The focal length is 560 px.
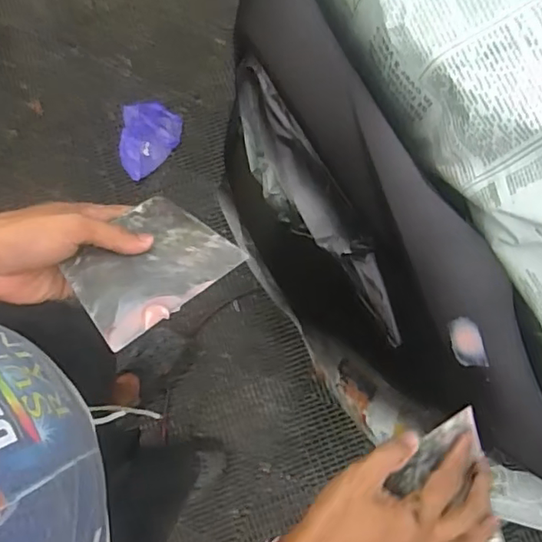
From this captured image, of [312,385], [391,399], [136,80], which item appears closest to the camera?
[391,399]

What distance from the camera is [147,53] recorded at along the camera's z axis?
62.79 inches

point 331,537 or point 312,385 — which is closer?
point 331,537

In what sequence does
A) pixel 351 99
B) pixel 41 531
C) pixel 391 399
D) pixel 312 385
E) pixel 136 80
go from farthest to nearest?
pixel 136 80, pixel 312 385, pixel 391 399, pixel 351 99, pixel 41 531

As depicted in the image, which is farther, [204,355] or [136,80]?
[136,80]

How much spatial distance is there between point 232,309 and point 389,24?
1.056 metres

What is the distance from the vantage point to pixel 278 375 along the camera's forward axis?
1409 millimetres

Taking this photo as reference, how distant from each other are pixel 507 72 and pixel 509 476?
54.6 cm

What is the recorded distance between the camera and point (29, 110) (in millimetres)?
1559

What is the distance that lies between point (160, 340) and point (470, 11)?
1088mm

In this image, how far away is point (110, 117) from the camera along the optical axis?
1554 mm

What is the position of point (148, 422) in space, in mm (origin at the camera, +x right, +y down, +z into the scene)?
(-303, 376, 1390)

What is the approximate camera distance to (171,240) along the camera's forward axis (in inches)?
19.07

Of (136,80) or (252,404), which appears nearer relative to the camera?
(252,404)

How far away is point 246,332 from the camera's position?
143.6 cm

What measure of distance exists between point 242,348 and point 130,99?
0.760 m

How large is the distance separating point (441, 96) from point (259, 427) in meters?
1.095

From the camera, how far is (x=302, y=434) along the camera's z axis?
1.377 metres

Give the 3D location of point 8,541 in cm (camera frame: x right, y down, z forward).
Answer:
(-14.3, 14.7, 30.5)

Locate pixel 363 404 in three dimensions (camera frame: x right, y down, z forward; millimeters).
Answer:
(126, 182, 763)

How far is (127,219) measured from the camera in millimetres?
484

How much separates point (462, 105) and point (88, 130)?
1.322m

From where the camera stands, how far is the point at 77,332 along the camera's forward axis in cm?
134.5
